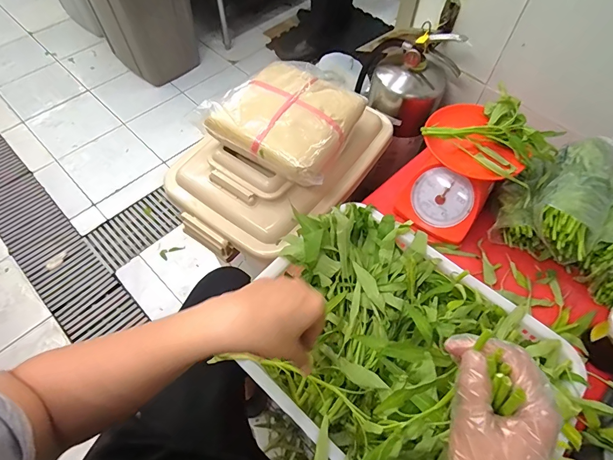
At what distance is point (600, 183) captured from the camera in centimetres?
59.0

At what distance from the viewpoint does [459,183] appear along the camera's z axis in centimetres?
66.8

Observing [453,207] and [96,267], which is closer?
[453,207]

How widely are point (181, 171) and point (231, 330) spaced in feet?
1.662

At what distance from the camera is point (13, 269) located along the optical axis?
4.258ft

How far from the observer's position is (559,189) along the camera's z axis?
59.6 centimetres

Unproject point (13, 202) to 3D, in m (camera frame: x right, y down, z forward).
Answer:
(-1.138, -0.106, 1.457)

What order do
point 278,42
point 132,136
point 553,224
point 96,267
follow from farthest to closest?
1. point 278,42
2. point 132,136
3. point 96,267
4. point 553,224

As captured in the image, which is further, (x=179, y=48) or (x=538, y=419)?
(x=179, y=48)

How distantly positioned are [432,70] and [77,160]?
1.476 meters

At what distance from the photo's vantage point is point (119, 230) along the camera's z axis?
54.05 inches

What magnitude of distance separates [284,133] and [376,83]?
35.7 cm

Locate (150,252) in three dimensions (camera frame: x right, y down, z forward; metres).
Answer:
(-0.550, 0.080, 1.317)

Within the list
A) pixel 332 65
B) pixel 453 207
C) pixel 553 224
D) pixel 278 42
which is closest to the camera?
pixel 553 224

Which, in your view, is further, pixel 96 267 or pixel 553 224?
pixel 96 267

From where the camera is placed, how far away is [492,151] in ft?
1.989

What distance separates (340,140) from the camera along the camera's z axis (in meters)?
0.704

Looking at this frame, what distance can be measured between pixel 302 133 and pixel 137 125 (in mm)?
1429

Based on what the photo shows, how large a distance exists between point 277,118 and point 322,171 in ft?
0.405

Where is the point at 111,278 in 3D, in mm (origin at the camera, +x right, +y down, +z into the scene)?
(-672, 166, 1290)

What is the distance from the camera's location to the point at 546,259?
66.6 centimetres

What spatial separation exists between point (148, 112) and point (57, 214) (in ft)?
2.138

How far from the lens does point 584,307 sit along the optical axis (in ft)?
2.079
